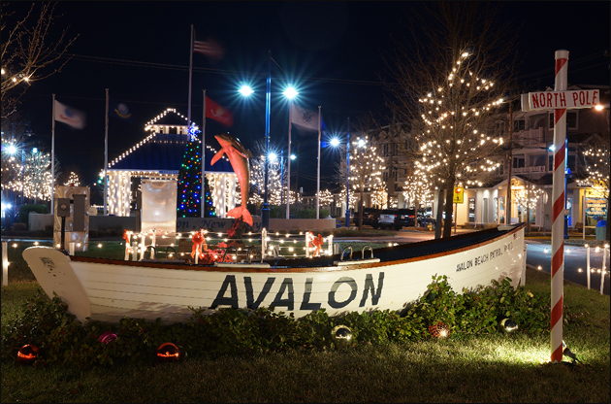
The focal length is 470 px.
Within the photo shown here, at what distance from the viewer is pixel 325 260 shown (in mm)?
8266

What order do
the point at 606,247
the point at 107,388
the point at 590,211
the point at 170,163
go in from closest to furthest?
the point at 107,388 < the point at 606,247 < the point at 170,163 < the point at 590,211

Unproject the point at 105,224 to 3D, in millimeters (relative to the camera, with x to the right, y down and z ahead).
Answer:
(-11412, 1299, 26844)

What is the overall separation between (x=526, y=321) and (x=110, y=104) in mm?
25799

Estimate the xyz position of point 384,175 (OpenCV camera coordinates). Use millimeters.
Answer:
(10350, -3492, 61688)

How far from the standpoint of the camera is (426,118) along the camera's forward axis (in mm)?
15852

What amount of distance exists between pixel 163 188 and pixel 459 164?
9.67 meters

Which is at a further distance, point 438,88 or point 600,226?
point 600,226

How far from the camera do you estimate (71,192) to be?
1670 centimetres

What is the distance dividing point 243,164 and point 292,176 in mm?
63591

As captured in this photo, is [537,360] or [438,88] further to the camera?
[438,88]

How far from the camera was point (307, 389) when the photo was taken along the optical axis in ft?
15.7

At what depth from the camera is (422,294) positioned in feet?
23.9

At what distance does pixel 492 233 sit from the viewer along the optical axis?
9.98 m

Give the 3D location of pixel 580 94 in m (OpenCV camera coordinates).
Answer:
(3.17, -1.23, 5.43)

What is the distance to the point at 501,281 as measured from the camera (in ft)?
26.2

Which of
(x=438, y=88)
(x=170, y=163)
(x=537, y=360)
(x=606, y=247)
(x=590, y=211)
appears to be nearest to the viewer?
(x=537, y=360)

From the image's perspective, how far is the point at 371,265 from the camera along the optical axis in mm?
6664

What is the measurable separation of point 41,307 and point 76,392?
1949mm

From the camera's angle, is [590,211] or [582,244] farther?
[590,211]

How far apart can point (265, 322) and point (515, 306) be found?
13.3 feet

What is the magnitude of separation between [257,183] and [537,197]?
3305 cm

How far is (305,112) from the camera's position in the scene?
88.9ft
